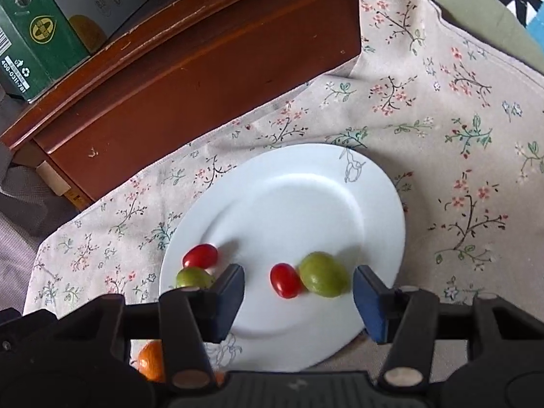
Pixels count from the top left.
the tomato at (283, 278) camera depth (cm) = 24.0
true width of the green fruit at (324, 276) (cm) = 3.3
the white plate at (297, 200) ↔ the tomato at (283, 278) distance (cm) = 8.2
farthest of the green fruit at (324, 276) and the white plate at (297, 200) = white plate
